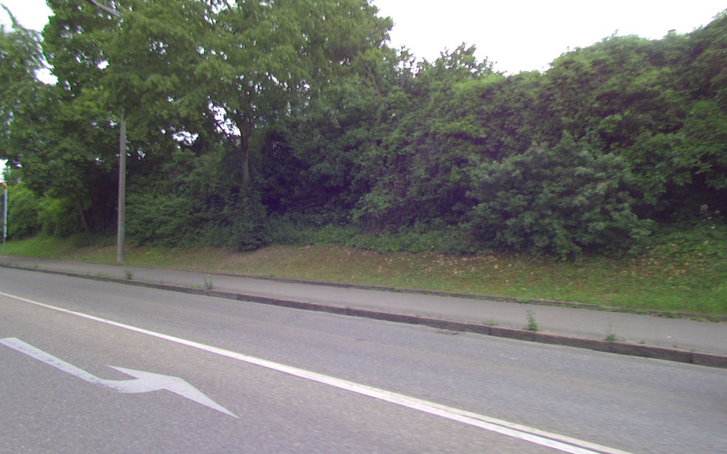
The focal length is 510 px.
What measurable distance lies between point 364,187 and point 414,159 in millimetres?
2702

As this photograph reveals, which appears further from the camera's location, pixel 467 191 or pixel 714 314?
pixel 467 191

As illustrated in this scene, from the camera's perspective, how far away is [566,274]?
11.1m

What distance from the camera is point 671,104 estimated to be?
10.6 m

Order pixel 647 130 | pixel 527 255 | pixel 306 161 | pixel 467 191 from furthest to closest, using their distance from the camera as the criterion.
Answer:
pixel 306 161, pixel 467 191, pixel 527 255, pixel 647 130

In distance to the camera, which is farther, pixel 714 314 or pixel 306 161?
pixel 306 161

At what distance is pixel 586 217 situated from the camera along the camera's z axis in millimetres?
10833

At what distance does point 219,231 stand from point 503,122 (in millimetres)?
12825

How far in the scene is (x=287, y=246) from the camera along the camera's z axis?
18.5m

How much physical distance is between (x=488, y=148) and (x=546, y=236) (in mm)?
2837

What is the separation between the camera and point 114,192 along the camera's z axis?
27856 millimetres

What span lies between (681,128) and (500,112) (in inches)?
163

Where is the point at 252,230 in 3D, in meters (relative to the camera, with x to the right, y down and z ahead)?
(-4.08, 0.10, 18.67)

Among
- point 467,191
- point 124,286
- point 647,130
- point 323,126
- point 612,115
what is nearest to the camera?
point 647,130

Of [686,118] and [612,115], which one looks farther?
[612,115]

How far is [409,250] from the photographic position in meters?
14.9

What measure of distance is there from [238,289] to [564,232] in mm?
8147

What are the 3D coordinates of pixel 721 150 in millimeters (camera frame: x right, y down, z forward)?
(6820, -1425, 9591)

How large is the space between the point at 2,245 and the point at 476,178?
136ft

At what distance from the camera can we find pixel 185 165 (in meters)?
25.3

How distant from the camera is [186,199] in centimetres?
2353

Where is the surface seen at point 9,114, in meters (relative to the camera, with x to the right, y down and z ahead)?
(-17.11, -5.29, 24.70)

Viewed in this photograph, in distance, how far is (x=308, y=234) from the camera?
721 inches
